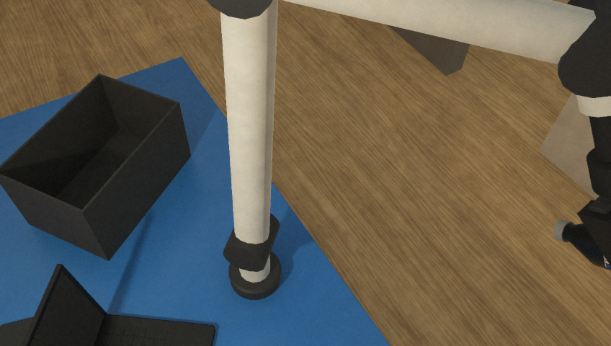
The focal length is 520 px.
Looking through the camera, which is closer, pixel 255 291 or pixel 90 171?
pixel 255 291

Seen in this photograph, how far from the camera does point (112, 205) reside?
3.160ft

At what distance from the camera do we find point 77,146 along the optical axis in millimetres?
1113

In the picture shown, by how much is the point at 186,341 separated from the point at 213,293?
10.4 cm

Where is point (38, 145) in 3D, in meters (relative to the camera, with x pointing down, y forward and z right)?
(-0.052, 1.007, -0.519)

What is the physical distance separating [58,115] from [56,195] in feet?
0.60

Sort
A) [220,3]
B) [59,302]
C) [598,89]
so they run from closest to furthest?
[220,3], [598,89], [59,302]

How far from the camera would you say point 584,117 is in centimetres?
185.0

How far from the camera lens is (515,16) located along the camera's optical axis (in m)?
0.49

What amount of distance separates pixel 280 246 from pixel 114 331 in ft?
1.13

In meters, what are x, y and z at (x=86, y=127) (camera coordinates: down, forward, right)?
(-0.097, 1.121, -0.473)

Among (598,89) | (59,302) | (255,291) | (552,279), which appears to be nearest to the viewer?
(598,89)

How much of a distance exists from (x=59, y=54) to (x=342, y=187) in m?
1.47

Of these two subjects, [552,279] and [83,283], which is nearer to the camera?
[83,283]

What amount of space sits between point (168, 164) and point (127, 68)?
55.32 inches

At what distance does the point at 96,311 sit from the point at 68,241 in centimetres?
20.6

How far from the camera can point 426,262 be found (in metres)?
1.77

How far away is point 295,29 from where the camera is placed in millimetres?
2554

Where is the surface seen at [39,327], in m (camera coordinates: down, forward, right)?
(0.222, 0.746, -0.383)

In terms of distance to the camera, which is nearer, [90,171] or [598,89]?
[598,89]

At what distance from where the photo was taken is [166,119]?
103.2 cm

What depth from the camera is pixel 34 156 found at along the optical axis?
100.8 cm

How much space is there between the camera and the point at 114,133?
1218mm
